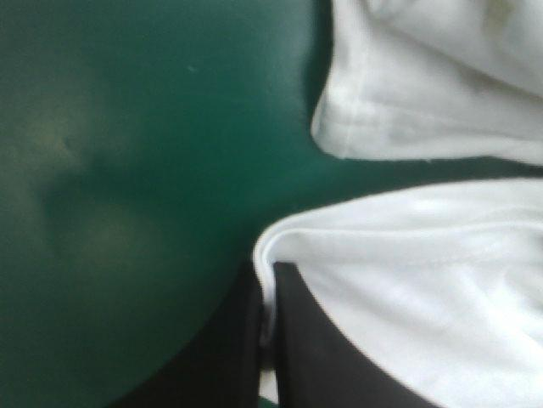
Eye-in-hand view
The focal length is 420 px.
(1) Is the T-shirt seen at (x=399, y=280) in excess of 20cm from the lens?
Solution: No.
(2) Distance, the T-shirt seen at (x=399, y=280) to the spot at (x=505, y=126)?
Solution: 4.8cm.
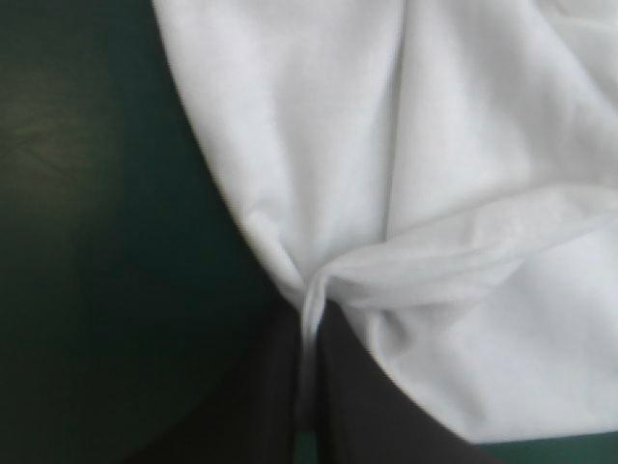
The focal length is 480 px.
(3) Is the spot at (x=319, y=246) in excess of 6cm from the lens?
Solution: Yes.
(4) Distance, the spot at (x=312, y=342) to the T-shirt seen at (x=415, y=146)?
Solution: 5.0cm.
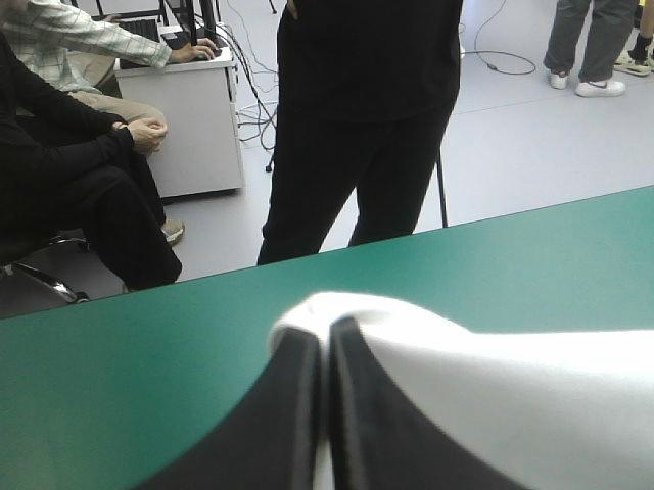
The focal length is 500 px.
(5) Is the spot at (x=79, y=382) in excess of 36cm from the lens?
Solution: Yes.
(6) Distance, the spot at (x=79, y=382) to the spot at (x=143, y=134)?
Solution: 126.4cm.
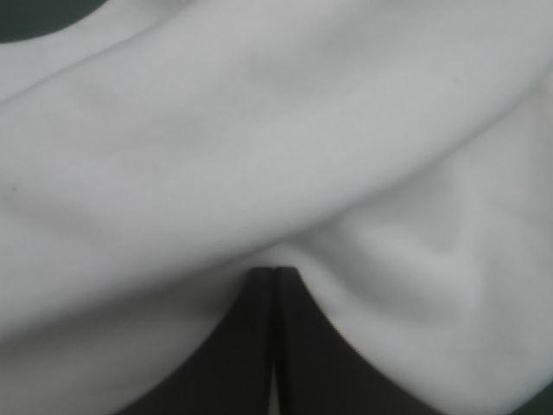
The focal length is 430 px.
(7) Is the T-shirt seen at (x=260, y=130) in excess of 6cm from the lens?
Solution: Yes.
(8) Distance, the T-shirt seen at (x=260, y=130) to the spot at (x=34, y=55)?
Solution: 6.4cm.
